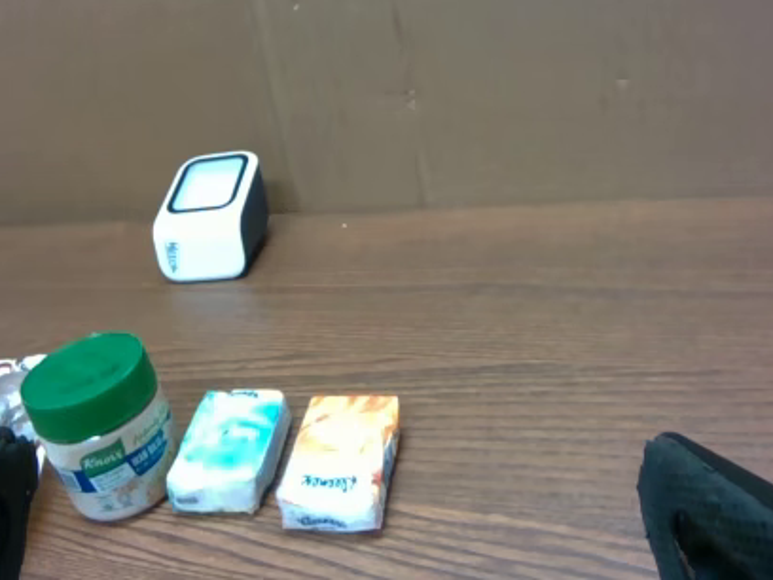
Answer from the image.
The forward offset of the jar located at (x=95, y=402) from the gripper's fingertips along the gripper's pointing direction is 17 cm.
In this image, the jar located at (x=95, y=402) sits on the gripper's left.
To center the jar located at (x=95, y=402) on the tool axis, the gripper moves 13 cm left and 13 cm down.
